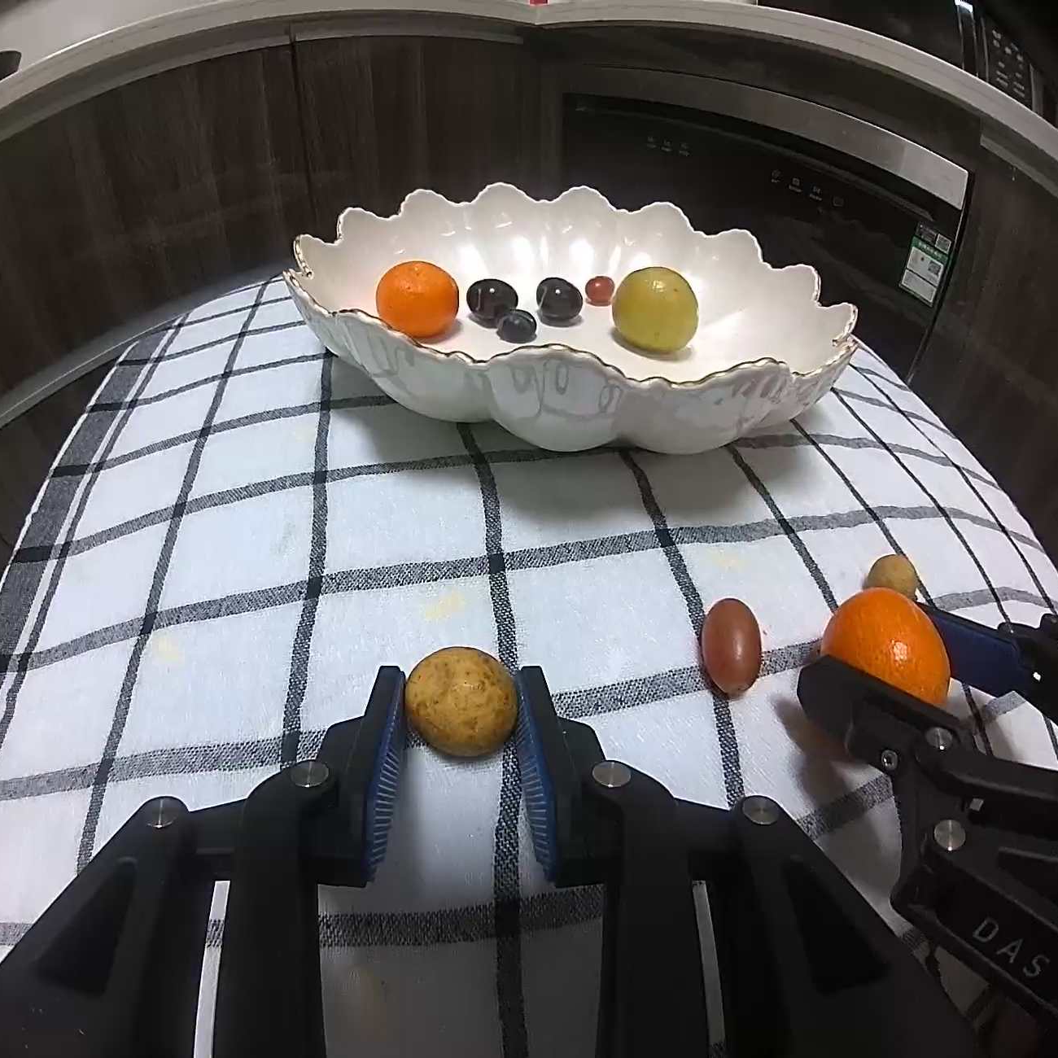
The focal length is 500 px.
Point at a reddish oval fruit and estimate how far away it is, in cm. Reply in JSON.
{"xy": [729, 637], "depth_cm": 12.5}
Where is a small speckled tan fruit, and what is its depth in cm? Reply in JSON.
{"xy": [462, 703], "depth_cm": 10.7}
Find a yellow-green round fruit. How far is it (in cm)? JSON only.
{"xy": [657, 310], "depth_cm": 21.9}
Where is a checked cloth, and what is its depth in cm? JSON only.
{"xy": [245, 531], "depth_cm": 17.4}
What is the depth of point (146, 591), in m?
0.16
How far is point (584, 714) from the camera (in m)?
0.13
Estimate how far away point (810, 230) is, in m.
0.38
